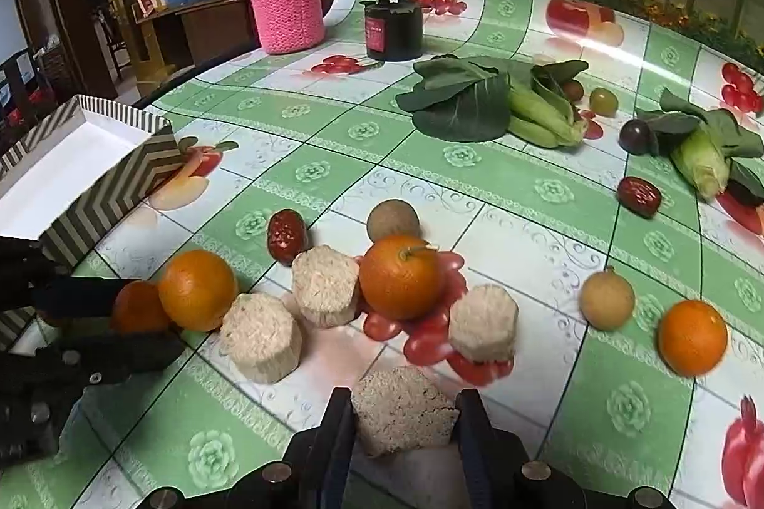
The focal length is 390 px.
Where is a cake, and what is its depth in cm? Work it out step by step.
Pixel: (402, 411)
Opposite edges: (356, 416), (452, 401)
Size in pixels = √((452 − 356)² + (416 − 401)²) = 97 px
True size ≈ 2.9 cm
Depth = focal length × true size ÷ size in pixels = 390 × 2.9 ÷ 97 = 11.7 cm
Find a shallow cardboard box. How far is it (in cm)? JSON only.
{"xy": [98, 182], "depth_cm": 16.8}
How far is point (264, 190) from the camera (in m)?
0.204
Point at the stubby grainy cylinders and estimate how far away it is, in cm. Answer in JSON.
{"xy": [260, 329], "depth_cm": 12.9}
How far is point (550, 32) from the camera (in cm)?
33.0
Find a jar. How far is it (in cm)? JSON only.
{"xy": [287, 12], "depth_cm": 31.4}
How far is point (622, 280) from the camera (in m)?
0.134
